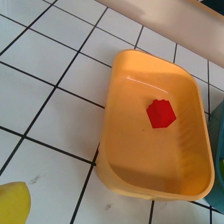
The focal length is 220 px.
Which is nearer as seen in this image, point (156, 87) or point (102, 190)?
point (102, 190)

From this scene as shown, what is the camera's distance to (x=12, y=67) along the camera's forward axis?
357 mm

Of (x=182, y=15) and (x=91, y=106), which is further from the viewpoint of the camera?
(x=182, y=15)

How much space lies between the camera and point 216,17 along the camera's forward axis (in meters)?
0.498

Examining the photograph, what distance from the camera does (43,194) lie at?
26.9 centimetres

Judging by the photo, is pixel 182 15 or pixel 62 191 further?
pixel 182 15

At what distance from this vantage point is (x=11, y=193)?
0.085 m

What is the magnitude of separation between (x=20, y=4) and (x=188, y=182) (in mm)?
451

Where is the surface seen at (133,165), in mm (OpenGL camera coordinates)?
(32, -80, -324)

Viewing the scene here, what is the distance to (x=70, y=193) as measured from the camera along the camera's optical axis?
279mm

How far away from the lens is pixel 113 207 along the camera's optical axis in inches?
11.20

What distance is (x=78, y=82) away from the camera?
383 mm

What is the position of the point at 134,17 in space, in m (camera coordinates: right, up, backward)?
(0.057, 0.242, -0.557)

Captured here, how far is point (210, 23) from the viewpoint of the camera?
0.510m

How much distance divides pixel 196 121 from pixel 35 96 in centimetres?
25.8

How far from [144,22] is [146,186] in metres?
0.422

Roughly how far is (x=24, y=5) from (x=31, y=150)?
0.309 meters

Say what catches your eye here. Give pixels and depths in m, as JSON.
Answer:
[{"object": "orange tub", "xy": [129, 112], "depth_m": 0.377}]
